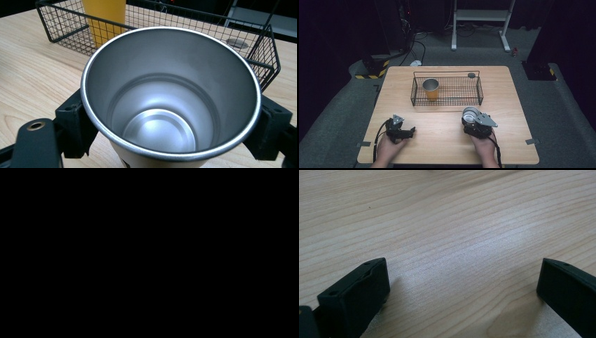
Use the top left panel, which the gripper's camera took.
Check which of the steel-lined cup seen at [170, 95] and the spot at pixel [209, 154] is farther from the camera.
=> steel-lined cup seen at [170, 95]
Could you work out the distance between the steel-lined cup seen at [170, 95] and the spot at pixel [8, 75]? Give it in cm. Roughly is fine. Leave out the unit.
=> 27
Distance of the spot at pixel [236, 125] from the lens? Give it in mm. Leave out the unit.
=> 72
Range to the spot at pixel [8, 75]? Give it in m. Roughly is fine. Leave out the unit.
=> 0.25
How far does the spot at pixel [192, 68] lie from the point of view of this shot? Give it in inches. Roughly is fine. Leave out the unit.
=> 4
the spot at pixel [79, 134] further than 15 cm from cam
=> no
